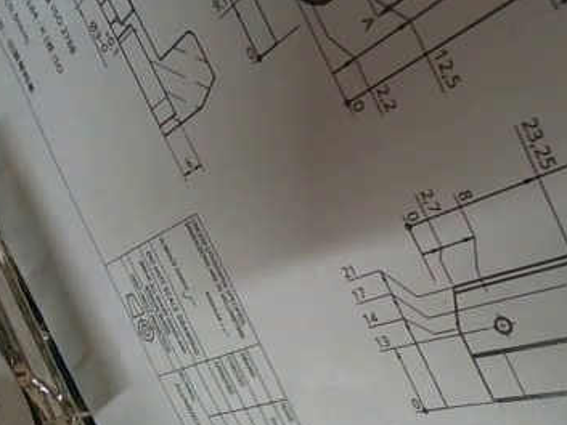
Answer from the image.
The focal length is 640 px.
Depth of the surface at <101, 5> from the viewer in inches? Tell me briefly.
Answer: Estimated at 4.8 inches.
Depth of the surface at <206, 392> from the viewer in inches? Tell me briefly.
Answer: Estimated at 5.5 inches.
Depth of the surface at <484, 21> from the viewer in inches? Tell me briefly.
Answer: Estimated at 2.9 inches.
